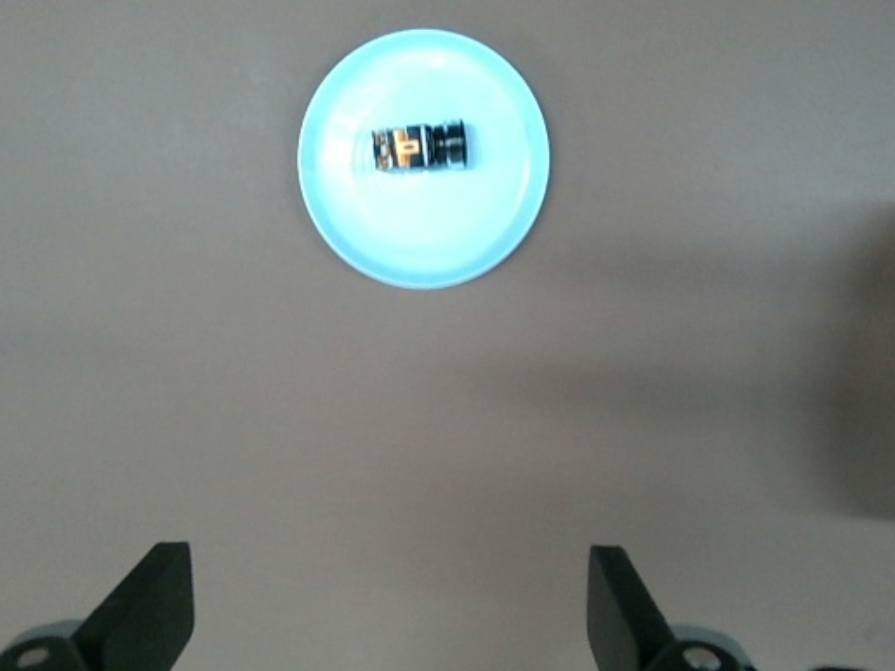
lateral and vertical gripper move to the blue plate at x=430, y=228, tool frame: 0.7cm right, then 10.6cm up.
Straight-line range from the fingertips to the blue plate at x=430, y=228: 37.7cm.
